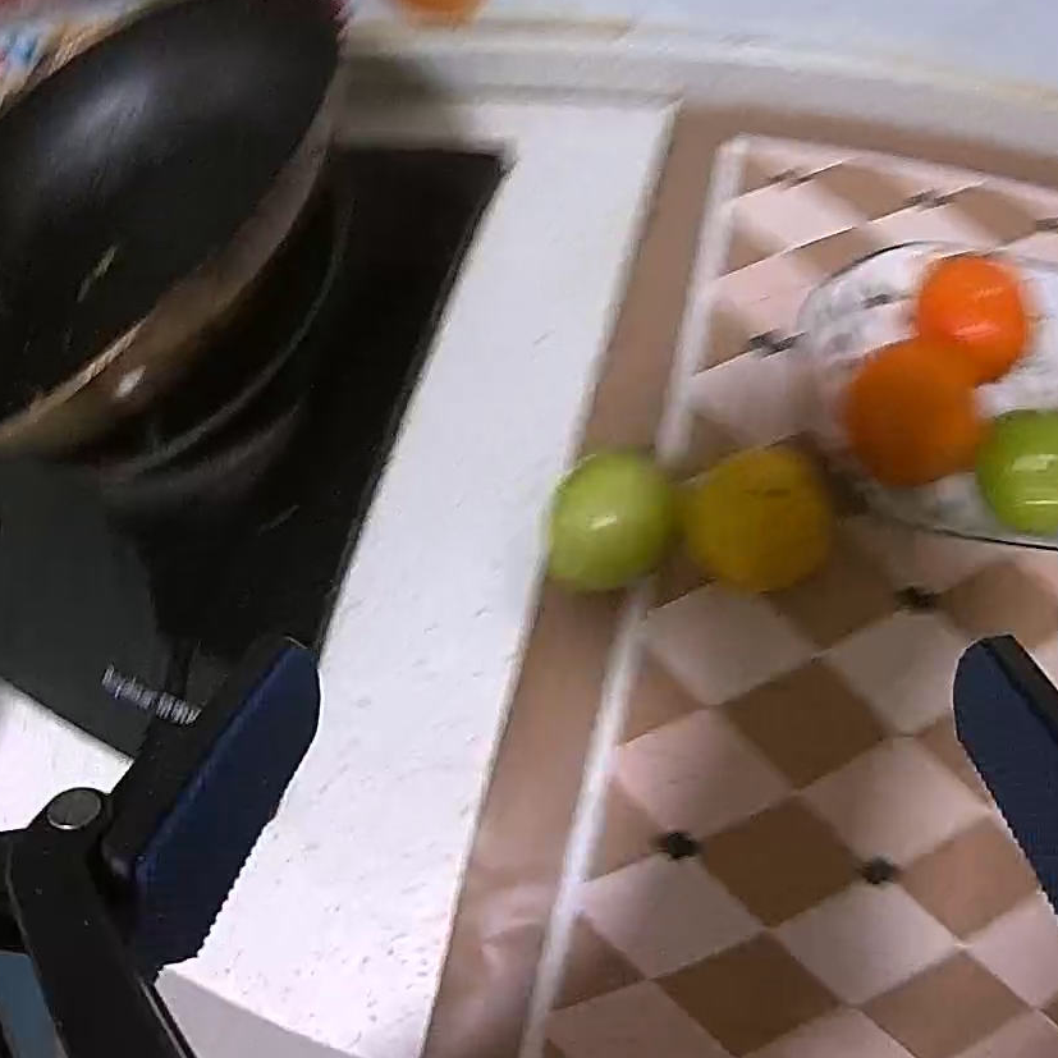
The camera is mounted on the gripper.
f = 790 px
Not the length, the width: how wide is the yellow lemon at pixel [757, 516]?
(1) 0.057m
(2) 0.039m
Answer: 1
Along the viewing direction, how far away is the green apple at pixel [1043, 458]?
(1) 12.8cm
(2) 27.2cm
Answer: 2
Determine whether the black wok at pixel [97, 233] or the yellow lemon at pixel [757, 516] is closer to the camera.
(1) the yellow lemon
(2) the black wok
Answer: 1
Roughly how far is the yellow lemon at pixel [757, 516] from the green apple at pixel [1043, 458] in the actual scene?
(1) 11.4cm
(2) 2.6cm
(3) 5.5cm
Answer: 1
